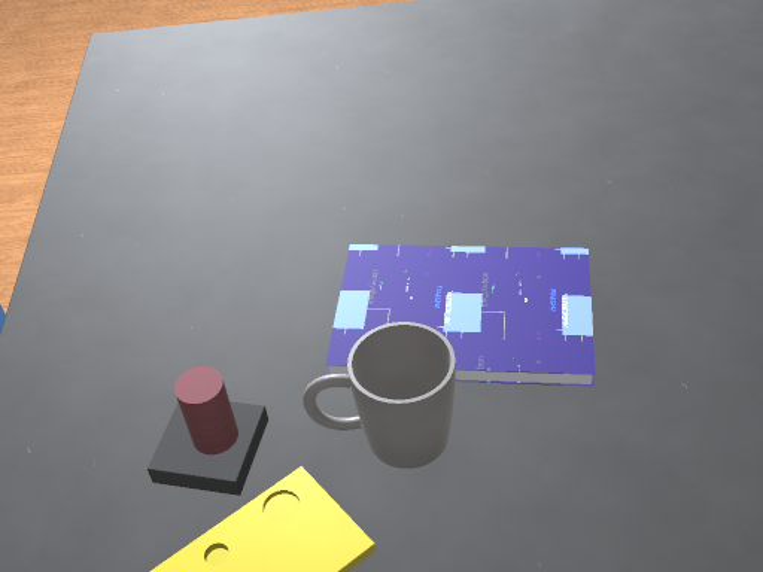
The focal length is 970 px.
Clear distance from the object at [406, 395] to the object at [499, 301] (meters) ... 0.023 m
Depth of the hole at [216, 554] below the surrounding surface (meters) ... 0.007 m
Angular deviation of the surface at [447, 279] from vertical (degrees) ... 90°
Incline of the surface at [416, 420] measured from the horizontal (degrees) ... 87°
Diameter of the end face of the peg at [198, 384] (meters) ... 0.037 m
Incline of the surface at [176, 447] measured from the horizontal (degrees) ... 0°
